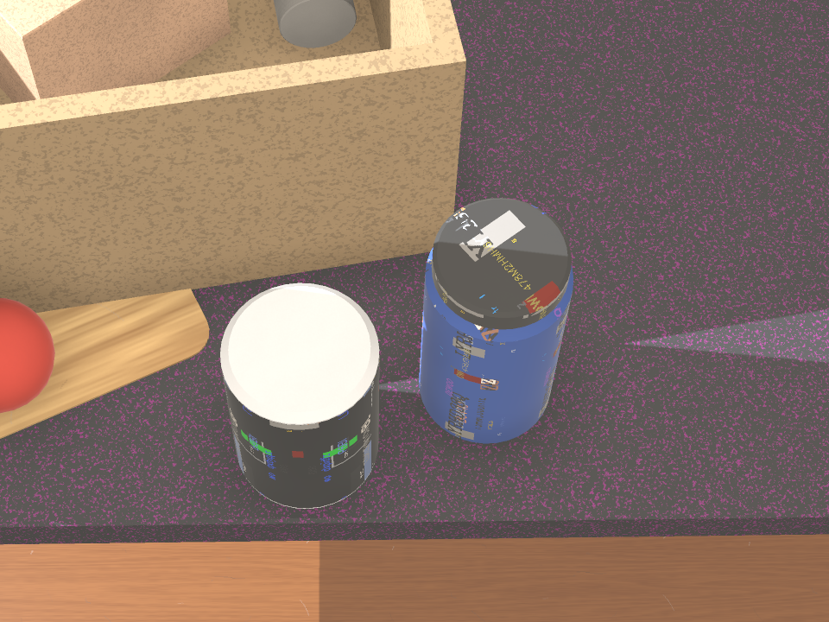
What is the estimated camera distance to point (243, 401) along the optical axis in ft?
2.461

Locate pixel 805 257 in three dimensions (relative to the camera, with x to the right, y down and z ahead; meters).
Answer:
(0.219, -0.030, 0.920)

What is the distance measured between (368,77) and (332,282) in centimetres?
17.0

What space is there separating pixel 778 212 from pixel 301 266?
0.272 meters

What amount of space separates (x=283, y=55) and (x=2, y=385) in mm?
275

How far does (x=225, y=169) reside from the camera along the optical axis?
80.7 centimetres

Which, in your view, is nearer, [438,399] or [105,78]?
[438,399]

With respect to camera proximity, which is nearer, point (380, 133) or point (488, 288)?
point (488, 288)

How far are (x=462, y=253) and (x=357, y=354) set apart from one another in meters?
0.068

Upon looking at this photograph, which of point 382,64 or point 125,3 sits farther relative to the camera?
point 125,3

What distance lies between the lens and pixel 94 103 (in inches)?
29.59

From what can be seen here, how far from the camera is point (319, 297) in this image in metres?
0.774

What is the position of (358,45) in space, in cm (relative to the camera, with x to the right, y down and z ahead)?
(-3.3, -15.9, 98.0)

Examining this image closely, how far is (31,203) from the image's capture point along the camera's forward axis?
2.622ft

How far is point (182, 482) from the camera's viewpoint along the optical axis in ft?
2.773

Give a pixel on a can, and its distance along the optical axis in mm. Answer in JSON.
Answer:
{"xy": [302, 393], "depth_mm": 749}

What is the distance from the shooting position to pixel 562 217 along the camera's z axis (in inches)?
36.56

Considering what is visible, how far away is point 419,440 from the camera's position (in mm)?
860
